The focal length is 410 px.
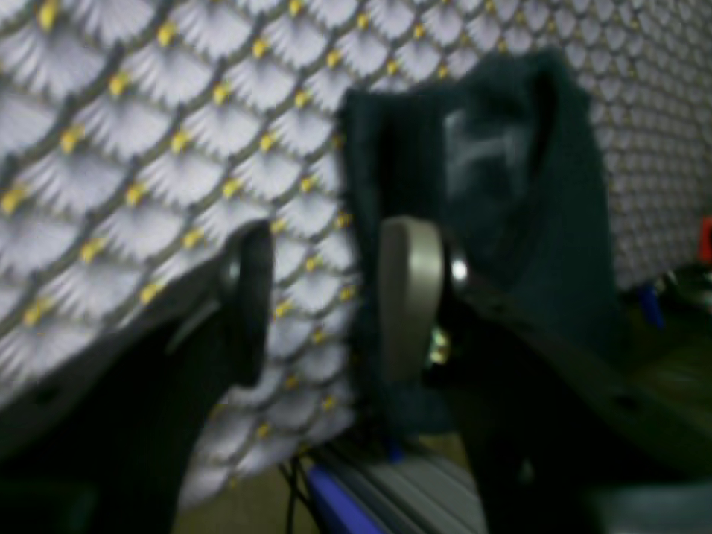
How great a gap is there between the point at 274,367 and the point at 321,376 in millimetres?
29

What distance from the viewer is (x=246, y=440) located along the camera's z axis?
19.2 cm

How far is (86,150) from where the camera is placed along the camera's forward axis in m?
0.138

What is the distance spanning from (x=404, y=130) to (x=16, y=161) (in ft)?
0.497

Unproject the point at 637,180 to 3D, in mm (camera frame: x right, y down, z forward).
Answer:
(279, -86, 420)

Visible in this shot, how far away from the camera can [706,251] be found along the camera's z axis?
0.571 meters

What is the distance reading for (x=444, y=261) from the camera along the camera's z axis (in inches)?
3.80

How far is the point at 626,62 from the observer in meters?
0.369

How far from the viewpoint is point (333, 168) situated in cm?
20.2

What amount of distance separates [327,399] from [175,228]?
119 mm

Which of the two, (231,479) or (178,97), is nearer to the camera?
(178,97)

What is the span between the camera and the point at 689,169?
0.495 metres

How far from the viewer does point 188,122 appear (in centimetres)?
15.8

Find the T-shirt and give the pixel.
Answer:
(517, 192)

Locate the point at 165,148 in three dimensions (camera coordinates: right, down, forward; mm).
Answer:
(-75, -46, 154)

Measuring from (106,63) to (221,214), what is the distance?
0.067m

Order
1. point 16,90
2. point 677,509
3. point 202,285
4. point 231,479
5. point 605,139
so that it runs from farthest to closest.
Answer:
point 605,139 > point 231,479 > point 16,90 > point 202,285 > point 677,509

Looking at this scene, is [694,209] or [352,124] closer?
[352,124]
